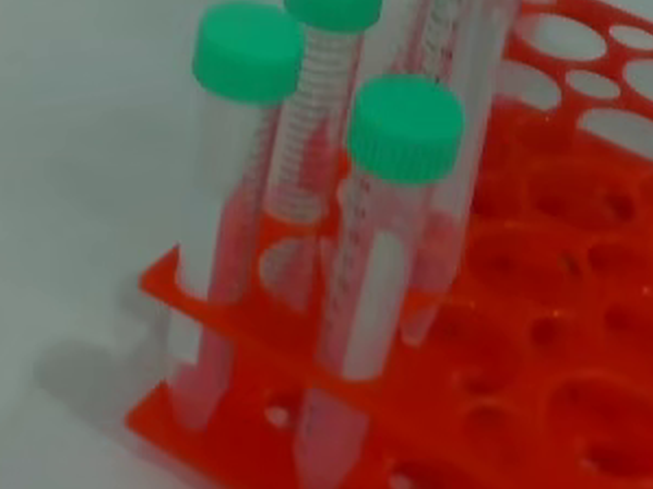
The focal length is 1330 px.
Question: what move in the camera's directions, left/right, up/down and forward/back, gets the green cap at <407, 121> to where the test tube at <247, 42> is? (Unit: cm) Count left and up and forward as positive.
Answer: [+2.9, +1.6, +0.9]

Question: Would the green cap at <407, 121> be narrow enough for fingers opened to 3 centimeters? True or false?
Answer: true

